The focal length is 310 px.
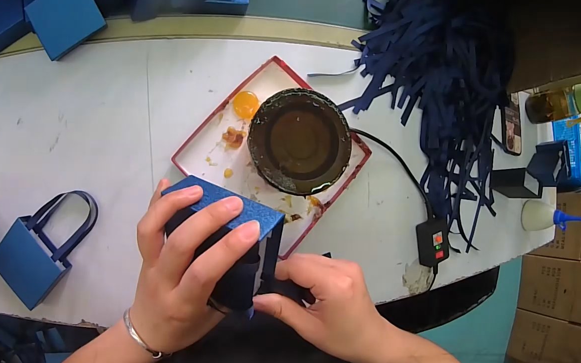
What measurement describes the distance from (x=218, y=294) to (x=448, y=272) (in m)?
0.439

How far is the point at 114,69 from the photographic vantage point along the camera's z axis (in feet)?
1.108

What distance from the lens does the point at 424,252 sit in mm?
462

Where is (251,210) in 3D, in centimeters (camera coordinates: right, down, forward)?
(-2.7, 2.0, 21.6)

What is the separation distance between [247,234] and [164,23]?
0.336m

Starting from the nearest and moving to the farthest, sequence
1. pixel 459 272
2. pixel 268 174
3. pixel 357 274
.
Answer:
pixel 357 274, pixel 268 174, pixel 459 272

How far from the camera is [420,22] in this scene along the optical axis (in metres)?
0.427

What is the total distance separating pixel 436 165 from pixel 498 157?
0.215 metres

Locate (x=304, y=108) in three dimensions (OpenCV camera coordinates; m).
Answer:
(0.017, -0.081, 0.334)

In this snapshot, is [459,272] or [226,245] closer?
[226,245]

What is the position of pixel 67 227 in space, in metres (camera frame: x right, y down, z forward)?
(-0.279, 0.061, 0.312)

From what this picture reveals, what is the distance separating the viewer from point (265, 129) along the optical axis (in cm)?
32.1

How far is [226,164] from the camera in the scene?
1.244ft

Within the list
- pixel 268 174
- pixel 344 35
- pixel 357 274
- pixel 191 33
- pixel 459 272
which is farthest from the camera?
pixel 459 272

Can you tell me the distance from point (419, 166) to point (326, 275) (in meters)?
0.317

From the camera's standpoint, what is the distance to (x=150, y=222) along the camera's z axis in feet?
0.636

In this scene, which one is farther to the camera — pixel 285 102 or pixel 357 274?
pixel 285 102

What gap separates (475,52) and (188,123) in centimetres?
50.6

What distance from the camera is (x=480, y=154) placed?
0.517 meters

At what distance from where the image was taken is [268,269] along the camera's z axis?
25.1 cm

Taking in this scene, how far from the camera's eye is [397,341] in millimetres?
246

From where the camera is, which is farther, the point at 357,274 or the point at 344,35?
the point at 344,35

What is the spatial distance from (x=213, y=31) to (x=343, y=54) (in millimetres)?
194
